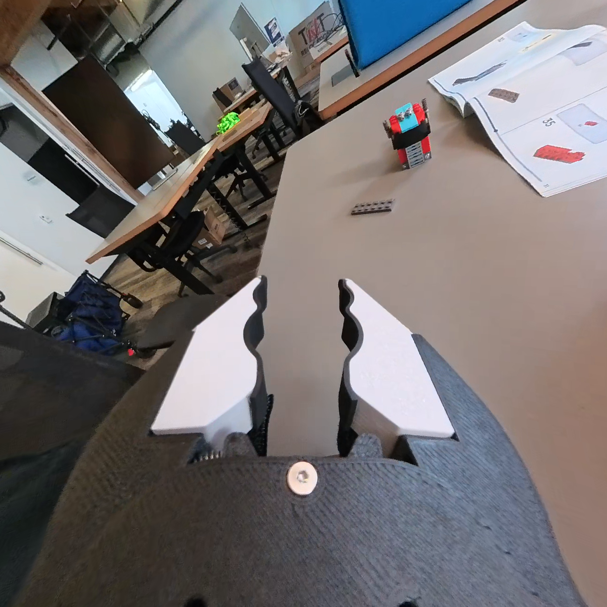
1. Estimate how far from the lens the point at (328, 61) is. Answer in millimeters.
1602 mm
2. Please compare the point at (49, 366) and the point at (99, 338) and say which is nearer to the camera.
the point at (49, 366)
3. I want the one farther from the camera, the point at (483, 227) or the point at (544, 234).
the point at (483, 227)
